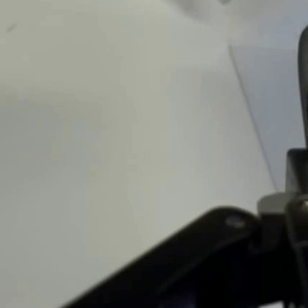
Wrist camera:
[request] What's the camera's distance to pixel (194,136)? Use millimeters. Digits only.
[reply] 332
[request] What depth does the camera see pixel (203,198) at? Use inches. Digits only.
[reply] 12.6
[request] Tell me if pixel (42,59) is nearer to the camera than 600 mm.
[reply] Yes
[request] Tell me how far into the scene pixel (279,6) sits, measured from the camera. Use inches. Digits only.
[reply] 18.2
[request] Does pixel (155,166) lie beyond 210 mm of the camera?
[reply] Yes
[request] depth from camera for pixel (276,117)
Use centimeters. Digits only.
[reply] 39.7
